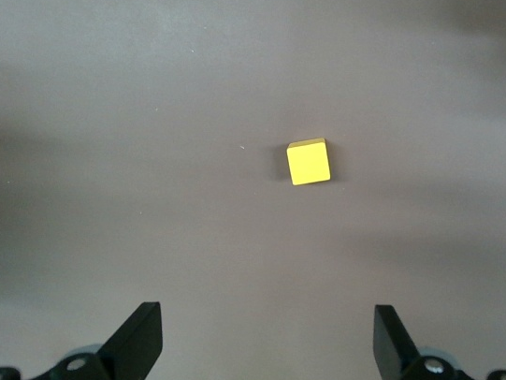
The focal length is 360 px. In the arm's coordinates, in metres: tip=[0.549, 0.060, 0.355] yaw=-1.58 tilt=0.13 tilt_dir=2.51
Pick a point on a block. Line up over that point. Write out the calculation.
Block: pixel (308, 156)
Spot straight below the gripper: (301, 176)
Offset right in the image ~ 0.008 m
Offset up in the image ~ 0.025 m
Image right, in the arm's axes = (cos(yaw), sin(yaw)) = (cos(-1.58), sin(-1.58)) = (-0.009, -1.000)
Image up, in the arm's axes = (-sin(yaw), cos(yaw)) = (1.000, -0.009)
Move = offset right * image right + offset up * image up = 0.008 * (-0.009, -1.000) + 0.025 * (1.000, -0.009) = (0.025, -0.008) m
Target = tip + move = (0.549, 0.060) + (0.025, -0.008) = (0.574, 0.052) m
Distance to move = sqrt(0.025**2 + (-0.008)**2) = 0.026 m
Lined up before moving (within 0.02 m)? 0.026 >= 0.02, so no
